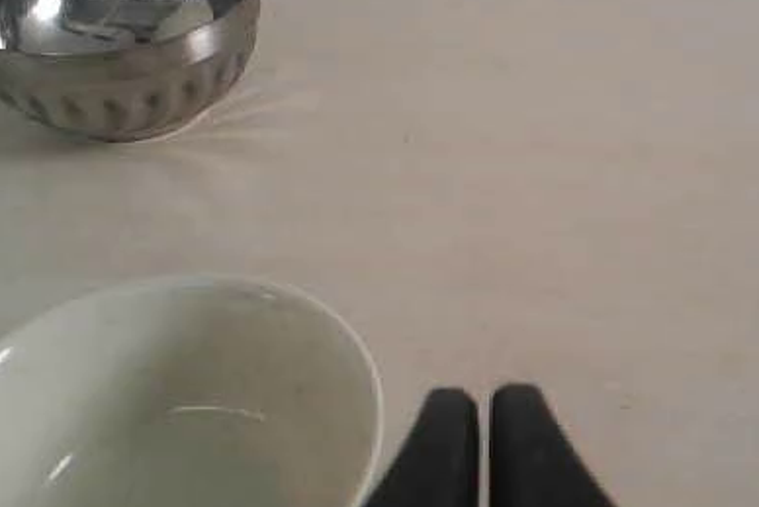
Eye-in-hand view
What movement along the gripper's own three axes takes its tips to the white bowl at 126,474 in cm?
11.4 cm left, 11.7 cm down and 15.7 cm forward
